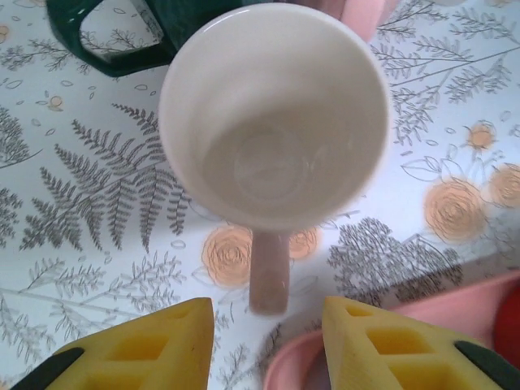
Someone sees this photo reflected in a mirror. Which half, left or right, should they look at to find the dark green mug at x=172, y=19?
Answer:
right
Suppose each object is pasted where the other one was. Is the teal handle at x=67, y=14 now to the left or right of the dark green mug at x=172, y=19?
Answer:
right
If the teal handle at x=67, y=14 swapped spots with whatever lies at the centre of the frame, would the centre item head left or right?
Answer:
left
